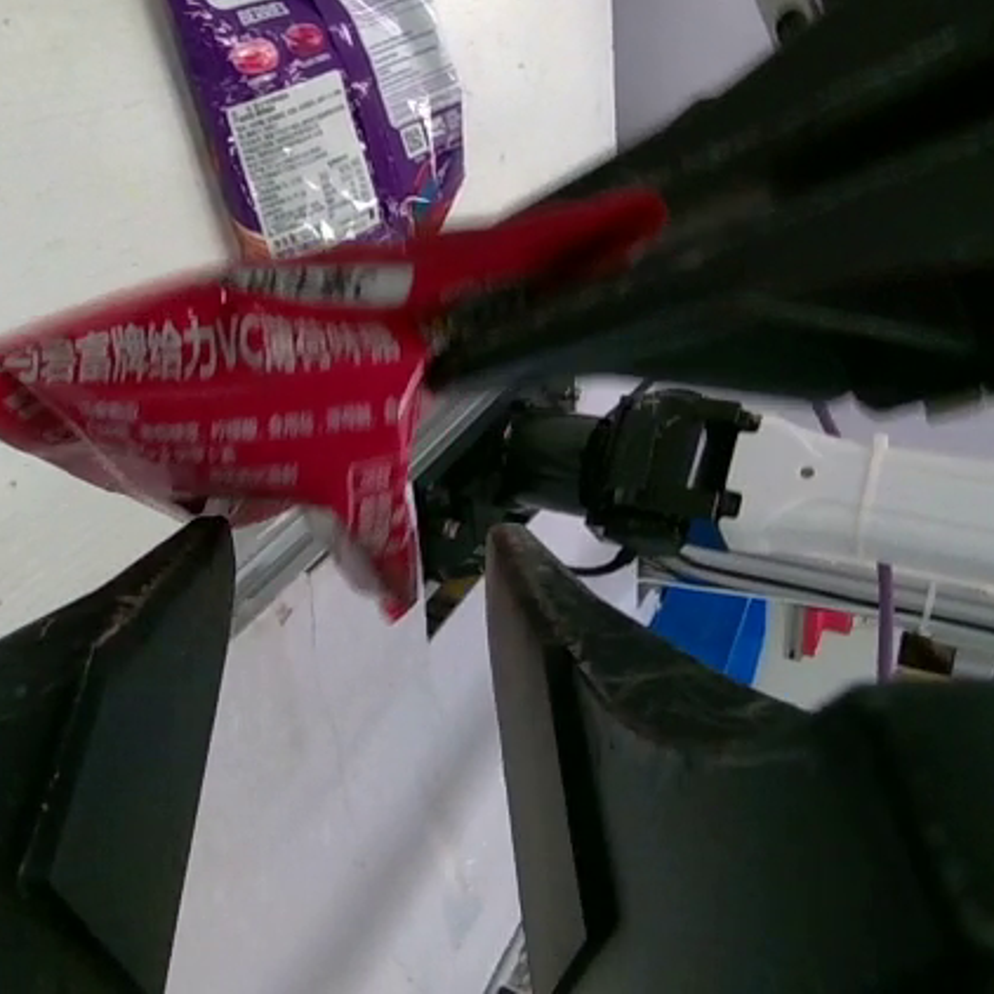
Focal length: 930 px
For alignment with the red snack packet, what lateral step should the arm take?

It's 0.011 meters left.

